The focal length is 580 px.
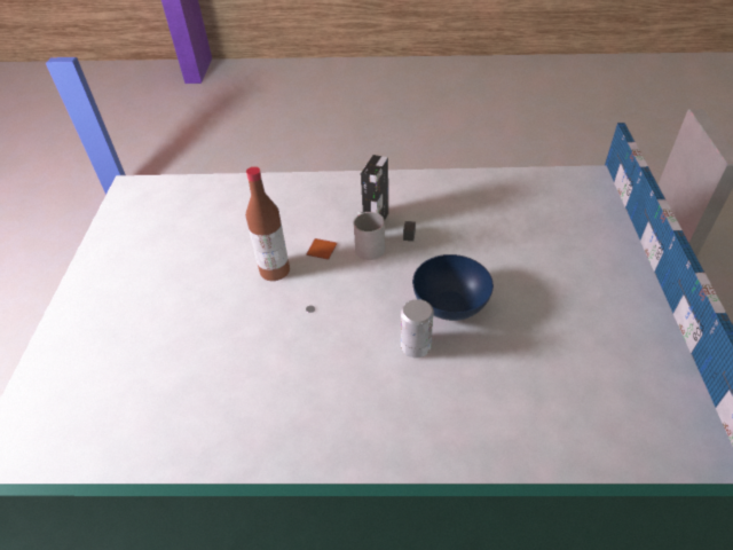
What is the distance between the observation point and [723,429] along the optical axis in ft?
3.63

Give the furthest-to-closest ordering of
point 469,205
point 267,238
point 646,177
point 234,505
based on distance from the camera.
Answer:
point 469,205
point 646,177
point 267,238
point 234,505

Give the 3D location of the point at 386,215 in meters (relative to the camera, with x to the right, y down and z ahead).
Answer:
(0.054, -0.158, 1.565)

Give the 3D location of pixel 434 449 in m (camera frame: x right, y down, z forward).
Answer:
(0.129, 0.330, 1.101)

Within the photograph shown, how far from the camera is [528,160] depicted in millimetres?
2729

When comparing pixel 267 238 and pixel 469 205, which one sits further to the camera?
pixel 469 205

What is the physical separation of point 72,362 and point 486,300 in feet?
2.99

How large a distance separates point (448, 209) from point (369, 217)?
0.834ft

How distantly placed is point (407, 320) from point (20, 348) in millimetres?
1606

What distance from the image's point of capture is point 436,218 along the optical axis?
1.56 m

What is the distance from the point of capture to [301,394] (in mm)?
1196

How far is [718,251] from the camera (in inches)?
89.45

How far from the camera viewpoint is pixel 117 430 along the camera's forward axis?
115.6cm

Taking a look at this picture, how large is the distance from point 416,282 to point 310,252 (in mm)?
305

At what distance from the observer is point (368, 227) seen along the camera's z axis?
1478 mm

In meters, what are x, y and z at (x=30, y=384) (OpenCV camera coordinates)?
(-0.715, 0.233, 1.240)

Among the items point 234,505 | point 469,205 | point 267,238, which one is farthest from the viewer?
point 469,205

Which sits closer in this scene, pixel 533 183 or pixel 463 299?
pixel 463 299

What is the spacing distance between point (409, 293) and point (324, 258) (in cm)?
24.2

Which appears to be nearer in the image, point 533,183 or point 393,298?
point 393,298

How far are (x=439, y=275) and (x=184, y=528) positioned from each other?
0.75m

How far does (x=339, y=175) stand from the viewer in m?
1.71

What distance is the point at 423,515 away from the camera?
3.077 feet
